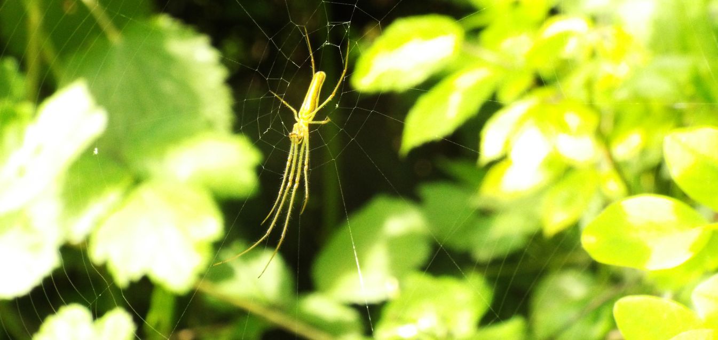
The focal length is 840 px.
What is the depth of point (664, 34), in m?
0.10
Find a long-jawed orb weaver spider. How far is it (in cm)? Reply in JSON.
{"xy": [297, 152], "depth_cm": 13.6}
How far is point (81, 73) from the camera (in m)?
0.13
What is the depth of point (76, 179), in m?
0.12
